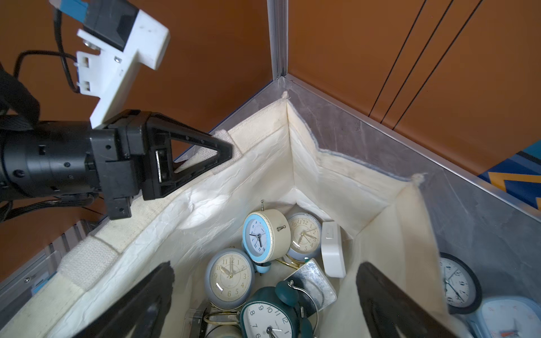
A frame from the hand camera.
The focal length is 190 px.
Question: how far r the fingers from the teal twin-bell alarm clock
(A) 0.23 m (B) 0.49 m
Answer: A

